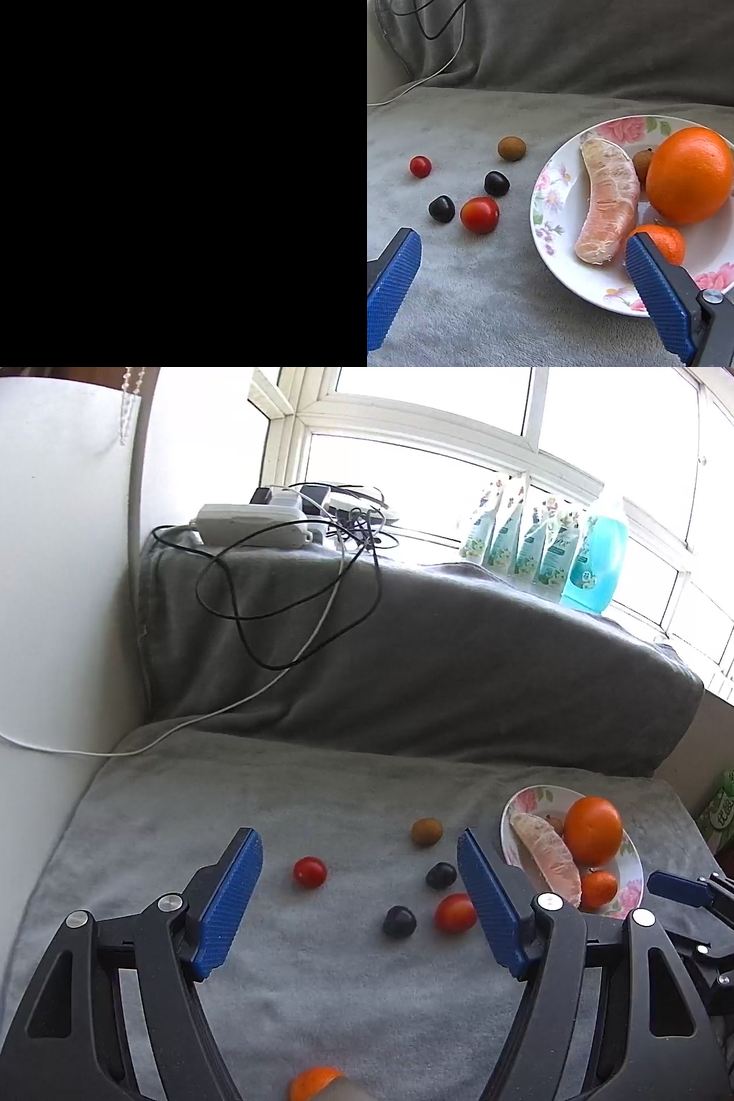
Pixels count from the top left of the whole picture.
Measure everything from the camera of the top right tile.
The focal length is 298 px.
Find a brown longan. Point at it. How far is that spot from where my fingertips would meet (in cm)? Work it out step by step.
Where the fingertips would meet: at (523, 236), depth ≈ 12.9 cm
Brown longan: at (512, 147), depth ≈ 29.6 cm
Forward = object depth − fingertip depth = 29.6 − 12.9 = 16.7 cm
Right of the fingertips ≈ -1.0 cm
Down from the fingertips ≈ -4.3 cm
Distance = √(forward² + right² + down²) = √(16.7² + (-1.0)² + (-4.3)²) = 17.3 cm
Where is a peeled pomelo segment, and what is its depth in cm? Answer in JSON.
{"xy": [608, 201], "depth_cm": 21.0}
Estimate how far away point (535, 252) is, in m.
0.223
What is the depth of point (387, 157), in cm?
37.3
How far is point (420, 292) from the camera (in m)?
0.215
